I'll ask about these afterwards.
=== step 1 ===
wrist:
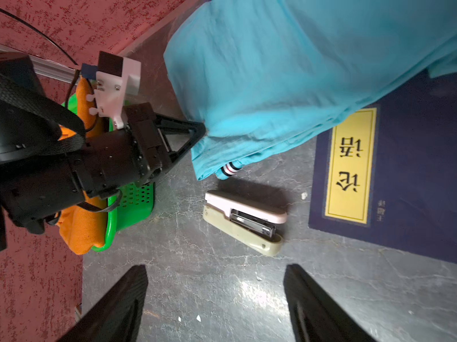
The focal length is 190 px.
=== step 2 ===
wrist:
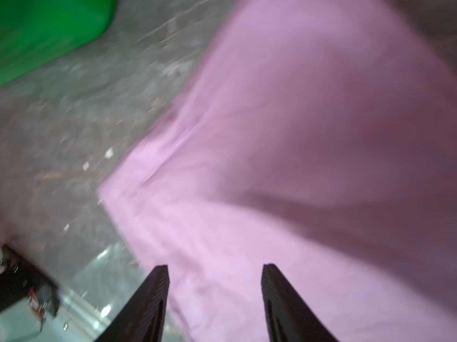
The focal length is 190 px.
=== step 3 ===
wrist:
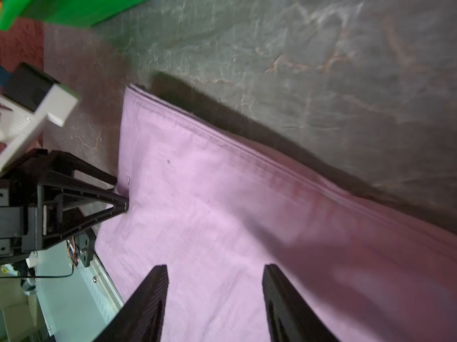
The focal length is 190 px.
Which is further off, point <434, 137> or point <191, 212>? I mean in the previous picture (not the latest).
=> point <191, 212>
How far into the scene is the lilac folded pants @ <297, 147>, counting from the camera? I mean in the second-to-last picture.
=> 5.0 inches
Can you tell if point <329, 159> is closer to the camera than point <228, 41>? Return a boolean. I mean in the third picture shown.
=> true
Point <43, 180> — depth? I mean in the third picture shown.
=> 6.0 inches
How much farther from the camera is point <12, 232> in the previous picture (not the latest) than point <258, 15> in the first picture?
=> 5.7 inches
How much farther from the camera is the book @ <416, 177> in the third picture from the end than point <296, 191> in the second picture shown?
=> 1.1 inches
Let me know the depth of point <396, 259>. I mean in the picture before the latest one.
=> 4.7 inches
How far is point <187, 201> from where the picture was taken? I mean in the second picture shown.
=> 6.3 inches
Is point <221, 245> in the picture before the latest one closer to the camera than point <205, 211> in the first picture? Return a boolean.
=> true
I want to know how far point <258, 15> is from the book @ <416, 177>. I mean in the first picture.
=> 8.4 inches
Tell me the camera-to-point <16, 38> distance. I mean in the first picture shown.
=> 16.9 inches
